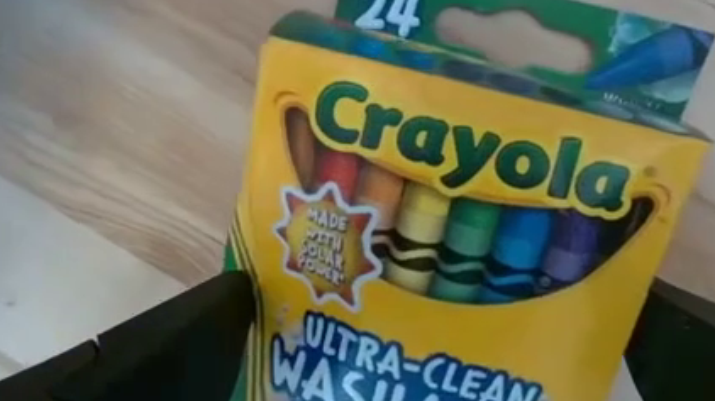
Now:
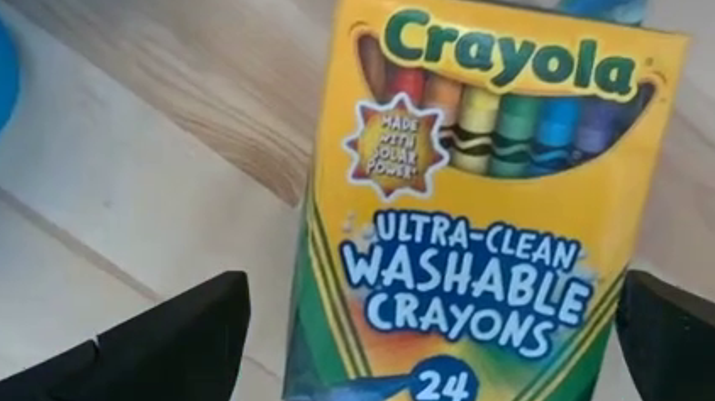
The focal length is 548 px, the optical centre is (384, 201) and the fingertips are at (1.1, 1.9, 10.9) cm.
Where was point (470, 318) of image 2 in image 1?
out of view
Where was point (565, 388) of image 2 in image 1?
out of view
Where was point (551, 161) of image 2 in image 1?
[511, 286]
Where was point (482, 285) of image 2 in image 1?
out of view
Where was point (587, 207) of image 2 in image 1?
[552, 346]
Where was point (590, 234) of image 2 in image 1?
[554, 378]
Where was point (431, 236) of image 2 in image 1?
[356, 357]
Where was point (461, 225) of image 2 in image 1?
[393, 352]
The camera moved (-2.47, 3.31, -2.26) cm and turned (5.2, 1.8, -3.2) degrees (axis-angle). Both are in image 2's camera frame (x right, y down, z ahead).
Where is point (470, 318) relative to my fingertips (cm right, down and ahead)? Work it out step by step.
Match in image 1: out of view, so can't triangulate
Estimated depth ≈ 12.1 cm
Right of the camera = (x − centre x) × depth ÷ focal length = (470 − 384) × 12.1 ÷ 548 = 1.9 cm
Down from the camera = (y − centre y) × depth ÷ focal length = (318 − 201) × 12.1 ÷ 548 = 2.6 cm
From the fingertips = (right, down, depth) − fingertips = (1.9, 2.6, 12.1) − (1.1, 1.9, 10.9) = (0.8, 0.7, 1.2) cm
Between the fingers? maybe
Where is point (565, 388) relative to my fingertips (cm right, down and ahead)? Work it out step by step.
Match in image 1: out of view, so can't triangulate
Estimated depth ≈ 12.1 cm
Right of the camera = (x − centre x) × depth ÷ focal length = (565 − 384) × 12.1 ÷ 548 = 4.0 cm
Down from the camera = (y − centre y) × depth ÷ focal length = (388 − 201) × 12.1 ÷ 548 = 4.1 cm
From the fingertips = (right, down, depth) − fingertips = (4.0, 4.1, 12.1) − (1.1, 1.9, 10.9) = (2.9, 2.2, 1.2) cm
Between the fingers? no
